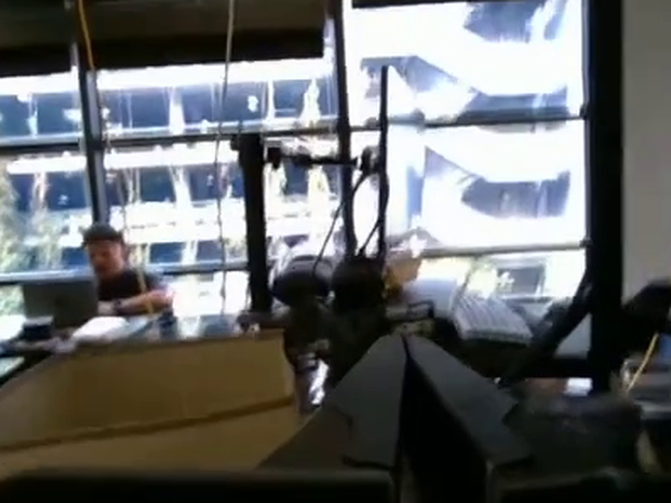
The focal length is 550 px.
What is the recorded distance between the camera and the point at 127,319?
254.9 cm

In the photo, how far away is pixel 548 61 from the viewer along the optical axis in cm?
310.3

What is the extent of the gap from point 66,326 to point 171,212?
3.523ft

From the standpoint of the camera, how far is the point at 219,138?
3270 mm

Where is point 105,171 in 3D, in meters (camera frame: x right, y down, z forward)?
(-1.369, -0.473, 3.287)

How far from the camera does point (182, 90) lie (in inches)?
128.92

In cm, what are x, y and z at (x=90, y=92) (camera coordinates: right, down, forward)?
(-144.4, -93.8, 326.0)

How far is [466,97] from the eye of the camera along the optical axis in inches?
124.03

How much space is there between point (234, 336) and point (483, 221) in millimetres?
2695

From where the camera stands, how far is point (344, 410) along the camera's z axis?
0.07 metres

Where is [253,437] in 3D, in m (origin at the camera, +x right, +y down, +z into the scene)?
(-0.065, 0.148, 0.432)

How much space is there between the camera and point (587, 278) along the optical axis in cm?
75.9

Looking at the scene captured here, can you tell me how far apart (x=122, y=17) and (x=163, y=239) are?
1.29 m

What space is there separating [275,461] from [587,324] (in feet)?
2.68

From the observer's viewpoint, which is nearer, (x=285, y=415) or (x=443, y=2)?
(x=285, y=415)

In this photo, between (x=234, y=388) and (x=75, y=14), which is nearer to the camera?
(x=234, y=388)

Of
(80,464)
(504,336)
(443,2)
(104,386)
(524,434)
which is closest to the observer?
(524,434)

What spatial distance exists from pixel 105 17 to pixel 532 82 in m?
2.47

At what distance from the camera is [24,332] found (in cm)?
231.0

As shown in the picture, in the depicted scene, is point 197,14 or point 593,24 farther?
point 197,14

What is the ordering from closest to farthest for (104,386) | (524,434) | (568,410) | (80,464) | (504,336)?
(524,434) < (80,464) < (568,410) < (104,386) < (504,336)

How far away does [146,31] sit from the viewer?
125.29 inches

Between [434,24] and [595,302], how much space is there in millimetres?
2730
